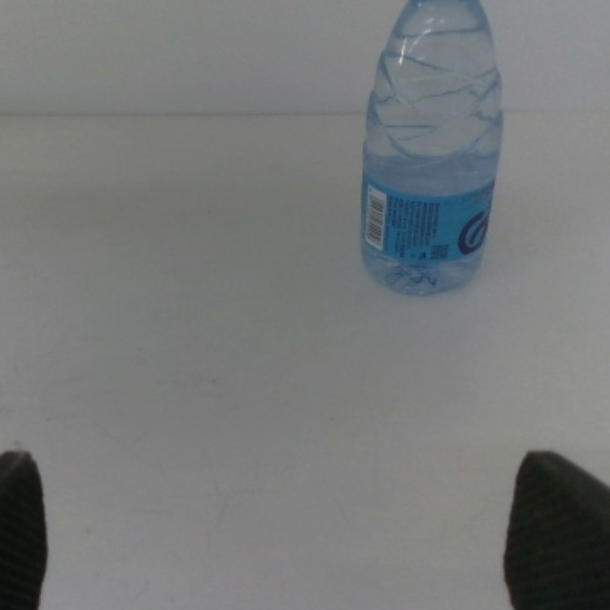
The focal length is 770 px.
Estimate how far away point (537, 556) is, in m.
0.107
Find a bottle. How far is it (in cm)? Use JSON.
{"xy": [432, 138], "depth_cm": 35.4}
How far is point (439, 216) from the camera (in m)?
0.368
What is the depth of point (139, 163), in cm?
55.1
